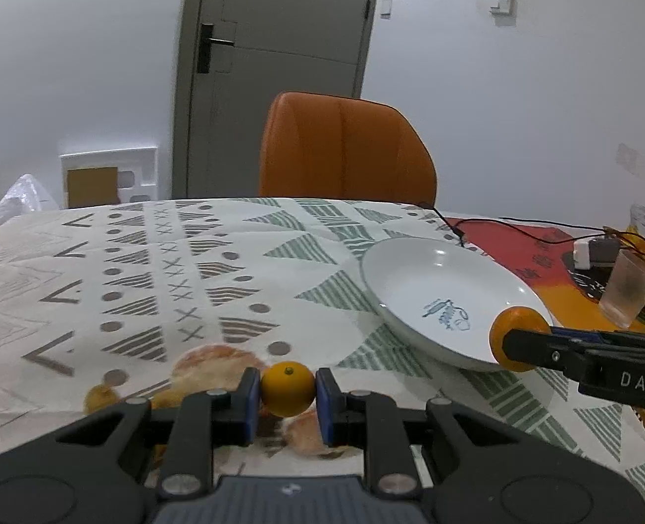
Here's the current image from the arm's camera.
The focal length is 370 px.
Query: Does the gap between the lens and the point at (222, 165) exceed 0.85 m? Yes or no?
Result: yes
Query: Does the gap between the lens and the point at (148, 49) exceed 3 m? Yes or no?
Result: no
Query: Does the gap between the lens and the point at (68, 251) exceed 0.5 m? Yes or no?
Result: no
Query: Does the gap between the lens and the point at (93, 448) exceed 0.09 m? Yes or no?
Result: no
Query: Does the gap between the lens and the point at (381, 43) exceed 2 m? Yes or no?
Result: no
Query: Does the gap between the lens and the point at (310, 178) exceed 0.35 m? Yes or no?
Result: yes
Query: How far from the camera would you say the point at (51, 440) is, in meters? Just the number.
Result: 0.057
